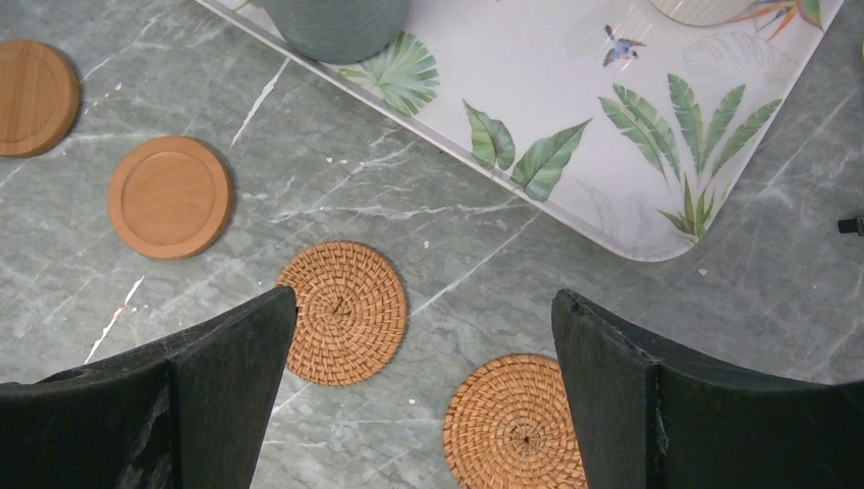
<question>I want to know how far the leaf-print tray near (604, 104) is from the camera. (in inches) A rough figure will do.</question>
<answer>12 in</answer>
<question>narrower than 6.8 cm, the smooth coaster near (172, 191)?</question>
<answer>nope</answer>
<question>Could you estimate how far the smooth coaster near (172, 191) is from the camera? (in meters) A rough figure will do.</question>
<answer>0.32 m</answer>
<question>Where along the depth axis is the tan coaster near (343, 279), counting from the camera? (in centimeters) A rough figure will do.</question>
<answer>31 cm</answer>
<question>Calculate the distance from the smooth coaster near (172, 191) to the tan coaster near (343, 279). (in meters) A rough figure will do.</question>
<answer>0.14 m</answer>
